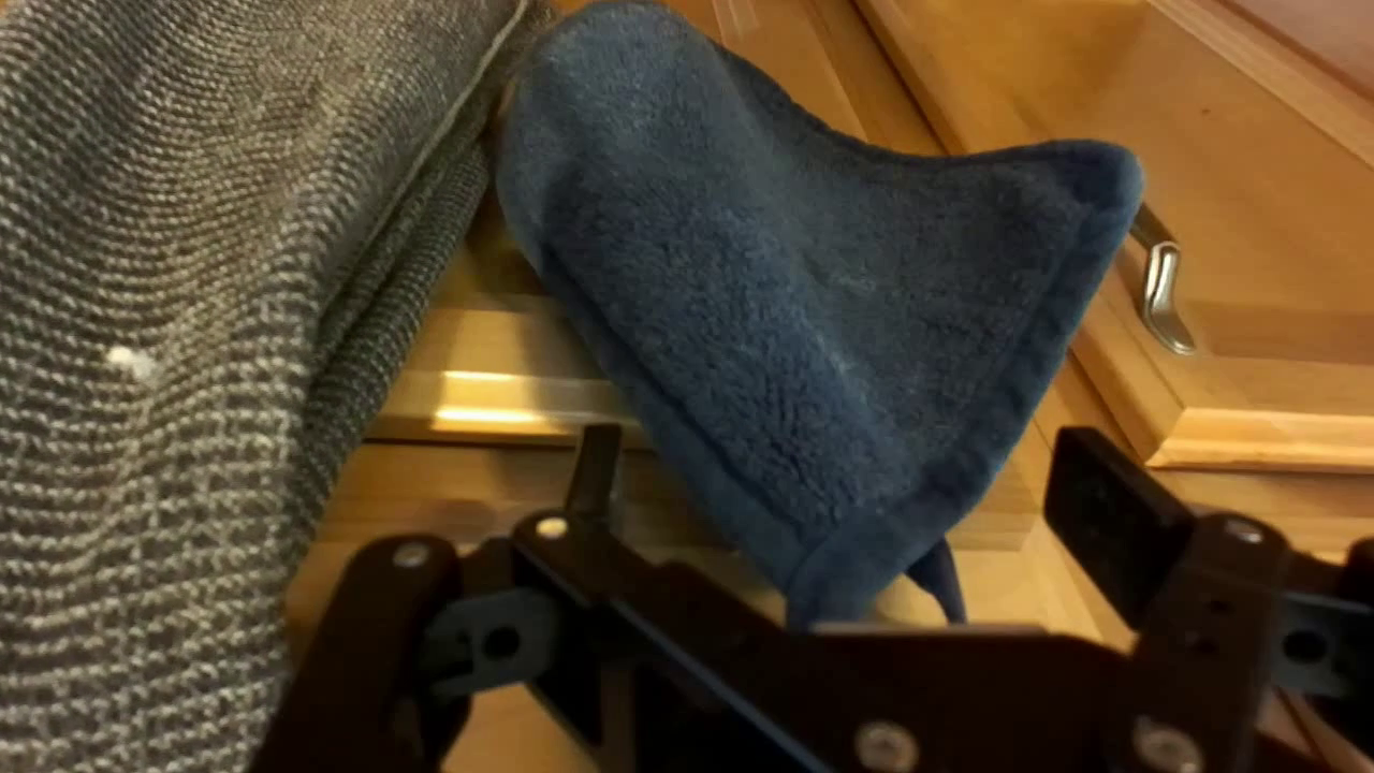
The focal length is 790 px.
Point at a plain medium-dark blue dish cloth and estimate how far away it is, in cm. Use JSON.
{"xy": [795, 323], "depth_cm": 18.9}
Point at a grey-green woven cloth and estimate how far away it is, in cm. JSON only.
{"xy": [214, 376], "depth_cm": 13.1}
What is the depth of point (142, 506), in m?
0.12
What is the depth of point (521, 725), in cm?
15.6
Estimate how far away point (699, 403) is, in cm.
17.3
